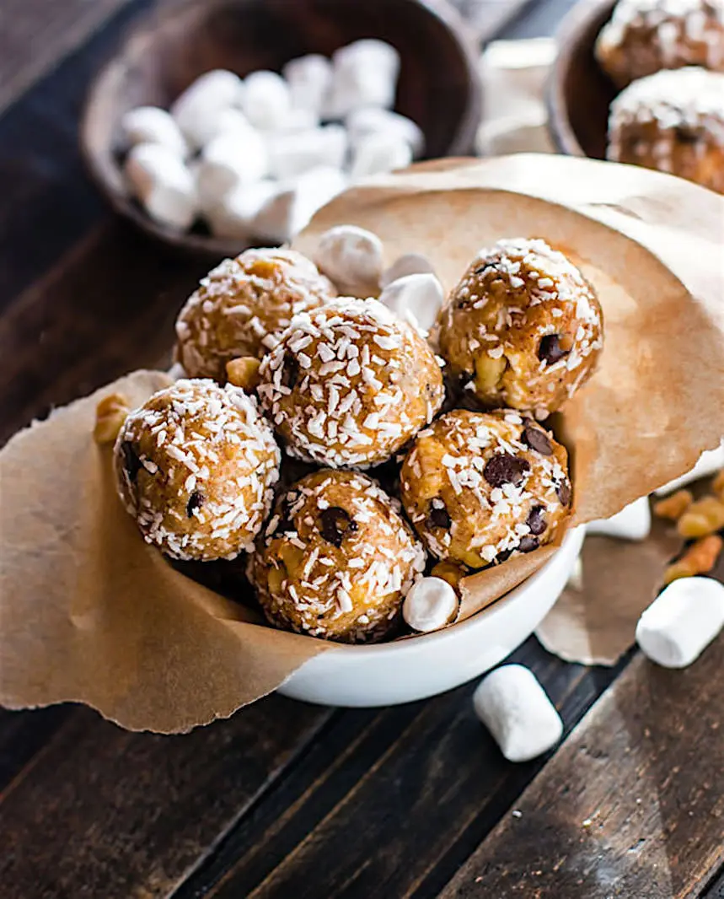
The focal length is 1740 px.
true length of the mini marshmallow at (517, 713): 2.0 cm
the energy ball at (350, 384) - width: 3.3 cm
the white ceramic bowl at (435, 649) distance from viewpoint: 32.4 cm
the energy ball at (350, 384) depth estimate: 31.5 cm
